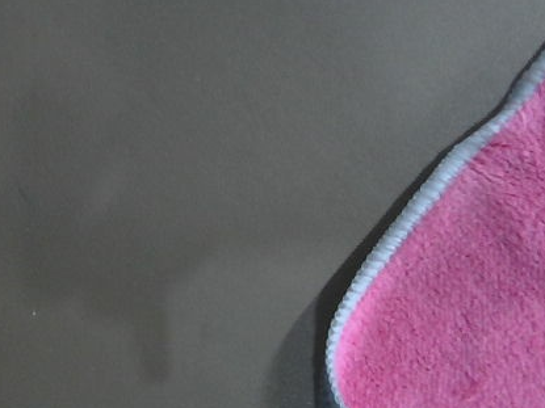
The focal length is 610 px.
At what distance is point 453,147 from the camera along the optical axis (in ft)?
0.614

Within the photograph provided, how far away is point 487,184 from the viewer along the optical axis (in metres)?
0.186

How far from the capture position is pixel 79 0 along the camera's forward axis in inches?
7.50

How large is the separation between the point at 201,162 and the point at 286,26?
5.0 cm

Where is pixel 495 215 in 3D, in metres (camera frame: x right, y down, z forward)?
(0.069, 0.004, 0.186)

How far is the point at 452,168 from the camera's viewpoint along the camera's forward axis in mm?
186

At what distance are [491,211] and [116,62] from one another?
0.411ft

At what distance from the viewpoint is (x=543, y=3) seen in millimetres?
185

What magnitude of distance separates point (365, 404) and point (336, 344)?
0.023 metres

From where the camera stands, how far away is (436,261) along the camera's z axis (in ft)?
0.616

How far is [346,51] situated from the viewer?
18.8 centimetres

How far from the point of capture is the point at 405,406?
191mm

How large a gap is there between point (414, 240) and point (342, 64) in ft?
0.194

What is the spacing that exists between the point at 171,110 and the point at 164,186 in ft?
0.078

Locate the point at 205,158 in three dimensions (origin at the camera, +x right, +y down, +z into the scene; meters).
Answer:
(-0.021, -0.014, 0.192)

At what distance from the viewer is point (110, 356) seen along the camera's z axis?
0.197m

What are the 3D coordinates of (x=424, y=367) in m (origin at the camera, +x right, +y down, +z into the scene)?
(0.047, 0.051, 0.189)
